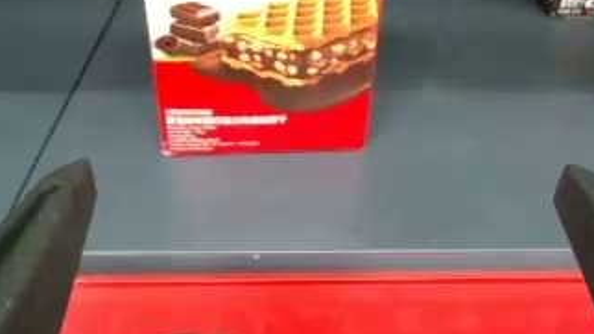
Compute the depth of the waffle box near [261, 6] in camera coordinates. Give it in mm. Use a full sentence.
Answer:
The waffle box near [261, 6] lies at roughly 250 mm from the camera.
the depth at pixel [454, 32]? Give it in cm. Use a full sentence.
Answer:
Seen from the camera, pixel [454, 32] lies at a depth of 42.3 cm.
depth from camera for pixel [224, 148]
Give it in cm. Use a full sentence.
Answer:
Pixel [224, 148] sits 29.1 cm from the camera.
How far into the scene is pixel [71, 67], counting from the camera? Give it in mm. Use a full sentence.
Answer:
Relative to the camera, pixel [71, 67] sits at a depth of 372 mm.
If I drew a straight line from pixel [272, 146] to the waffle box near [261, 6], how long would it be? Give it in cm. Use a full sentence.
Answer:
The distance separating pixel [272, 146] and the waffle box near [261, 6] is roughly 7.0 cm.
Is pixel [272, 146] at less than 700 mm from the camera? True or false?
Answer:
true
